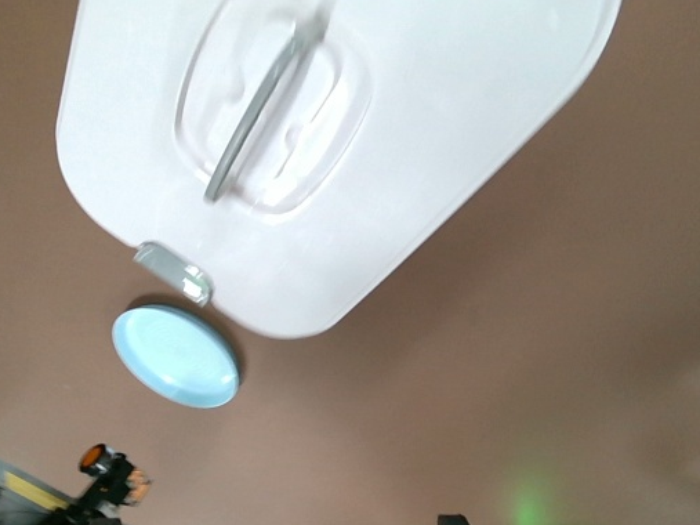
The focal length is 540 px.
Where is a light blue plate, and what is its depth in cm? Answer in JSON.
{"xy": [170, 350], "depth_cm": 74.6}
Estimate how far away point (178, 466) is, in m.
0.98
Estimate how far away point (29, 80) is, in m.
0.52
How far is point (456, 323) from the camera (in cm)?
55.8
